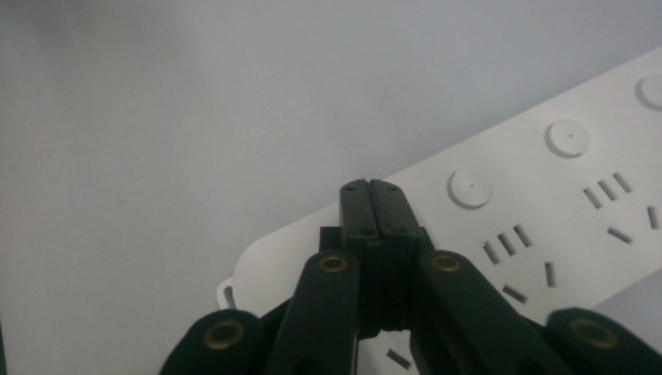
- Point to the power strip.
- (576,194)
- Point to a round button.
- (470,188)
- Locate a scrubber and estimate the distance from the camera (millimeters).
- I don't see the scrubber anywhere in the frame.
